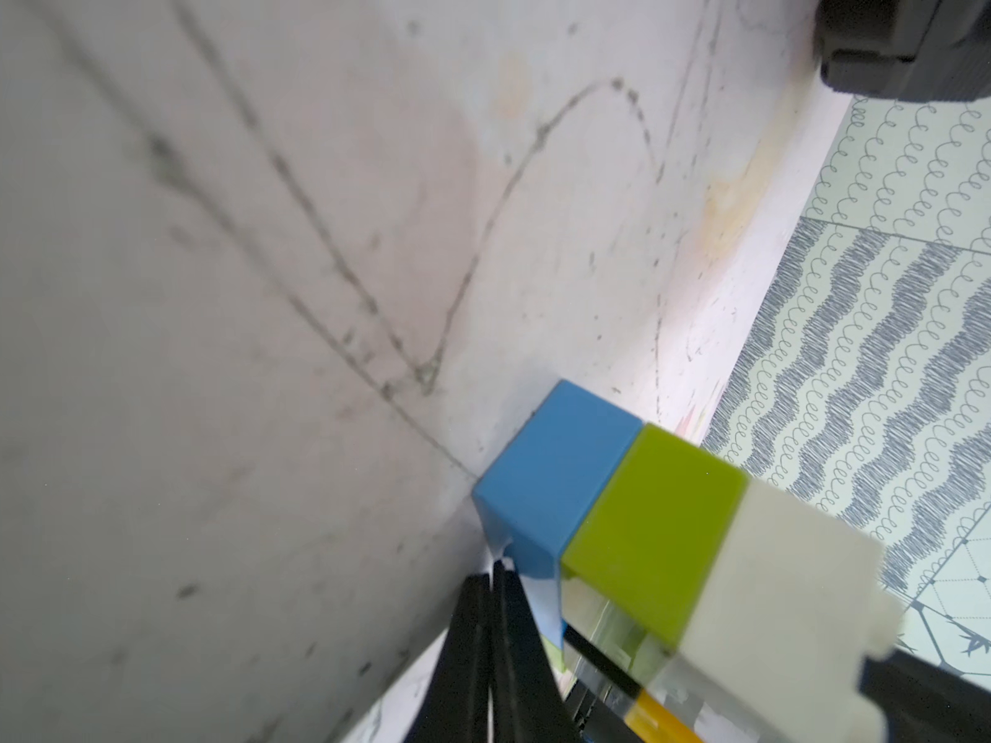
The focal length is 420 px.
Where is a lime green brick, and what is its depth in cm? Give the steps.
Location: (644, 545)
Edges: (617, 605), (699, 448)
Size in the image = sqrt((699 - 617)**2 + (605 - 448)**2) = 177 px
Actual size ~ 3.1 cm
Depth = focal length * actual size / size in the image = 420 * 3.1 / 177 = 7.4 cm
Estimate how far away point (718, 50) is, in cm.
9.3
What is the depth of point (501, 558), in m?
0.092
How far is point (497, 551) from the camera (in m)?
0.091
